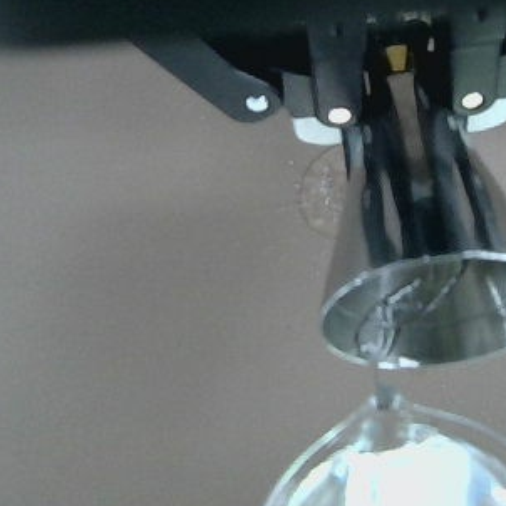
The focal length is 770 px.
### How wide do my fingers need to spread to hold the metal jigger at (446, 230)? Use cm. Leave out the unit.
4.2

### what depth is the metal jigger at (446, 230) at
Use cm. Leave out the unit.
15.3

